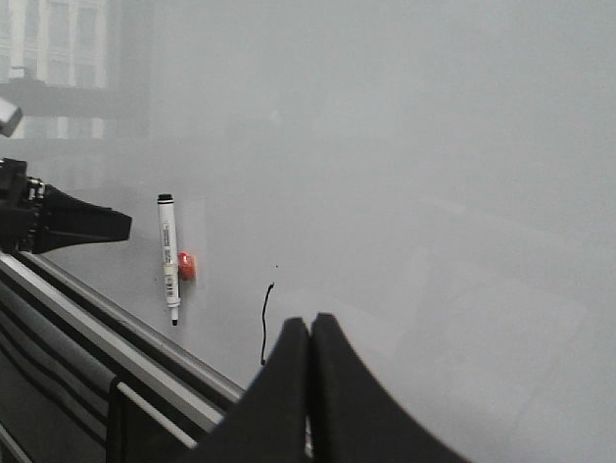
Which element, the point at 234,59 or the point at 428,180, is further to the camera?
the point at 234,59

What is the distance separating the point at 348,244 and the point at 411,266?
5.5 centimetres

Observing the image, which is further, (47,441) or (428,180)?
(47,441)

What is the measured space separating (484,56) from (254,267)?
0.260 metres

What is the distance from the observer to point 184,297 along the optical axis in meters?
0.517

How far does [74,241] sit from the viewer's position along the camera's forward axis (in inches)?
15.34

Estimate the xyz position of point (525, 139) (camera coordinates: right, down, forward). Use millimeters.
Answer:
(127, -54, 281)

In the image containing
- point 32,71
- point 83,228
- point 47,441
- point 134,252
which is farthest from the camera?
point 47,441

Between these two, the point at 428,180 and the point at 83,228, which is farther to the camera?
the point at 83,228

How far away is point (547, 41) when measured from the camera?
266 mm

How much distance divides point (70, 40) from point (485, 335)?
56.2 cm

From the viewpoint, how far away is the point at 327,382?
3.29 inches

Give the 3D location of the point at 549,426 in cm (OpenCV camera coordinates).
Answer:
(15.0, 12.1, 30.2)

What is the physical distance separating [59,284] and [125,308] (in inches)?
6.70

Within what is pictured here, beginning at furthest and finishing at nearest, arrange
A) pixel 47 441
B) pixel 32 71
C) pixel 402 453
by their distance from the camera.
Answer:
pixel 47 441, pixel 32 71, pixel 402 453

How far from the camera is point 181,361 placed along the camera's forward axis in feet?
1.734

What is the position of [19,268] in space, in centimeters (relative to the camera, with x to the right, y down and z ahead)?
(-45.7, 5.8, 77.2)

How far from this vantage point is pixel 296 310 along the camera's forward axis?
0.420 metres

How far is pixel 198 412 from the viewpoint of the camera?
1.713 ft

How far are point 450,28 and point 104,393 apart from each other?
0.608m

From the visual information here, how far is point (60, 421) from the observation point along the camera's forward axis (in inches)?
29.45

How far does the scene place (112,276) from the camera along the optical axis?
60.1cm

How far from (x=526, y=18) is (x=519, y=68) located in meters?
0.027
